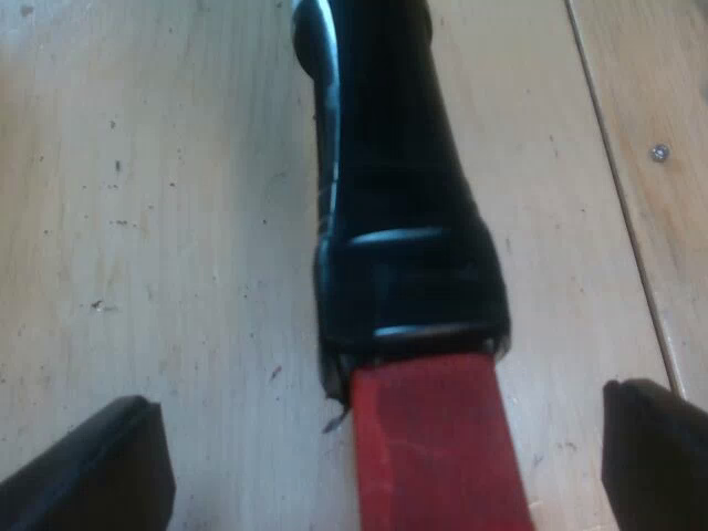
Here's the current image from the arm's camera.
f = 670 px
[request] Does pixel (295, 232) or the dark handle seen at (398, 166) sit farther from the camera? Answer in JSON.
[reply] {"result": "pixel (295, 232)"}
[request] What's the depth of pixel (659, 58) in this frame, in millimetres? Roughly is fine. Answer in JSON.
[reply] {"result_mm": 252}
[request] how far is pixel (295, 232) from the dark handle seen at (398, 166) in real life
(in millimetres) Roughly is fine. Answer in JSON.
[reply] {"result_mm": 141}
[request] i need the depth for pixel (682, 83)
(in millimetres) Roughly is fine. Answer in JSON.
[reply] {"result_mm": 248}
